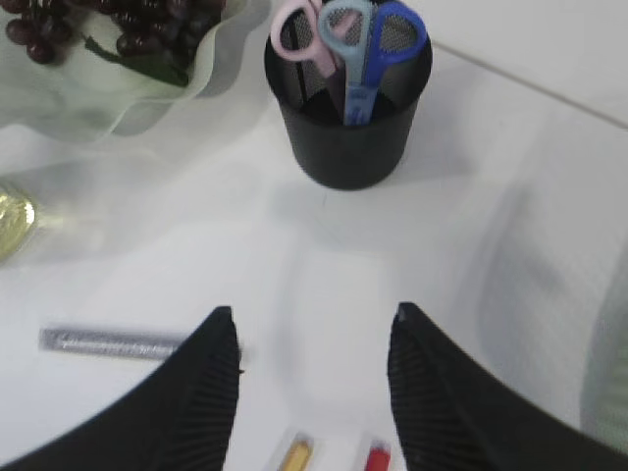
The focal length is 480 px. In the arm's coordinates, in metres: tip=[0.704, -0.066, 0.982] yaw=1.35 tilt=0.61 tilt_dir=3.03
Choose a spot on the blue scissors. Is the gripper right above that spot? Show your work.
Blue scissors: at (367, 61)
Where the gripper would land: (329, 309)
Gap right in the picture ≈ 0.023 m
Gap up in the picture ≈ 0.122 m
Picture right, in the arm's axes = (cos(yaw), sin(yaw)) = (cos(1.35), sin(1.35)) = (0.219, 0.976)
Picture up, in the arm's axes = (-sin(yaw), cos(yaw)) = (-0.976, 0.219)
Move = gap right × picture right + gap up × picture up = 0.023 × (0.219, 0.976) + 0.122 × (-0.976, 0.219) = (-0.114, 0.049) m
New position = tip + move = (0.704, -0.066) + (-0.114, 0.049) = (0.590, -0.017) m
Distance to move = √((-0.114)² + 0.049²) = 0.124 m
Lined up (within 0.02 m)? 0.124 ≥ 0.02, so no
